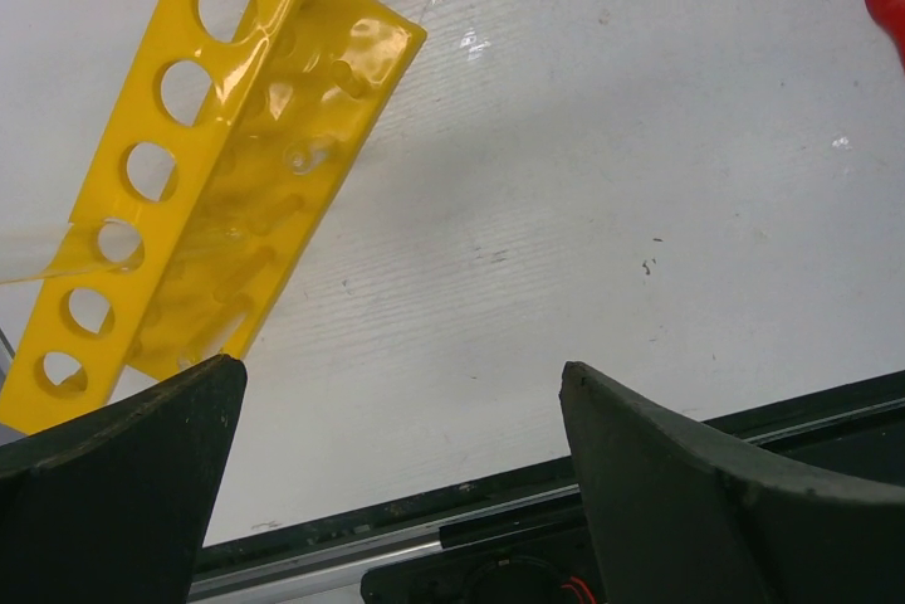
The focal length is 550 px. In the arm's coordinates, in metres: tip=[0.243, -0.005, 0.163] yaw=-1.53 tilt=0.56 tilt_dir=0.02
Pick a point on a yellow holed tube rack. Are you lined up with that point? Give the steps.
Yellow holed tube rack: at (312, 63)
Where the gripper would land: (408, 248)
Gap right in the picture: about -0.045 m
Gap up in the picture: about 0.092 m
Picture right, in the arm's axes = (cos(yaw), sin(yaw)) = (cos(-1.53), sin(-1.53)) = (0.041, -0.999)
Picture up, in the arm's axes = (-sin(yaw), cos(yaw)) = (0.999, 0.041)
Move = gap right * picture right + gap up * picture up = -0.045 * (0.041, -0.999) + 0.092 * (0.999, 0.041) = (0.090, 0.049) m
Target = tip + move = (0.243, -0.005) + (0.090, 0.049) = (0.333, 0.044) m
Length of the move = sqrt(0.090^2 + 0.049^2) = 0.102 m
Lined up (within 0.02 m)? 0.102 >= 0.02, so no
